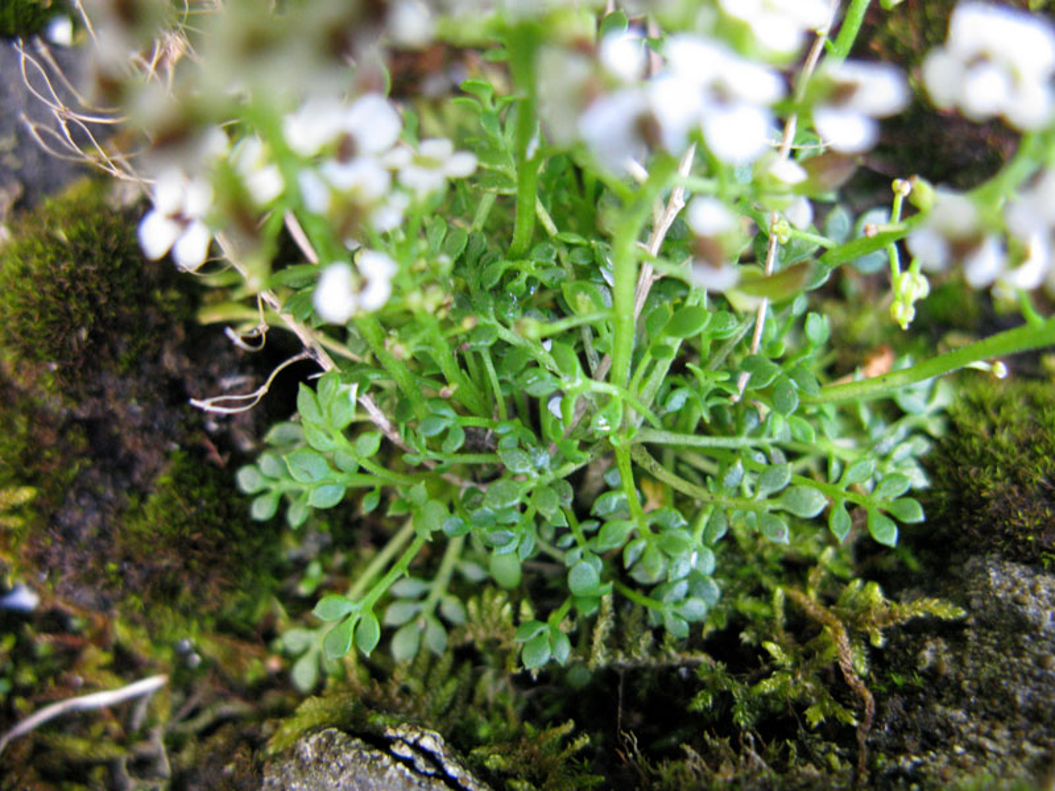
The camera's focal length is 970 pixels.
### What is the distance between the green stem at 525,133 and the flower cluster at 323,183, measured point to point in centimeters?
1.6

### What's the camera's distance to the white flower at 715,99 in centimeters?
5.8

